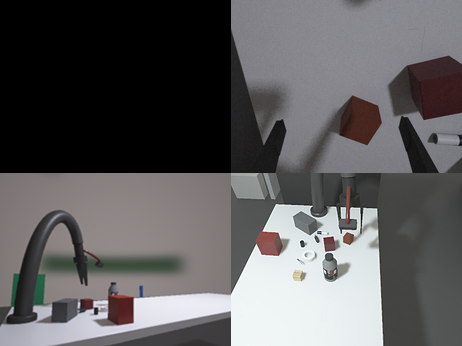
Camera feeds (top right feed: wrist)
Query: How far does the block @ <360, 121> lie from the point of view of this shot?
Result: 21.0 cm from the camera.
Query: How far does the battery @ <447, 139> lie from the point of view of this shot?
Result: 24.7 cm from the camera.
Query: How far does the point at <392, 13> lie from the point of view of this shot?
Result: 19.5 cm from the camera.
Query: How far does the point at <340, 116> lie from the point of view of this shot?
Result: 25.2 cm from the camera.
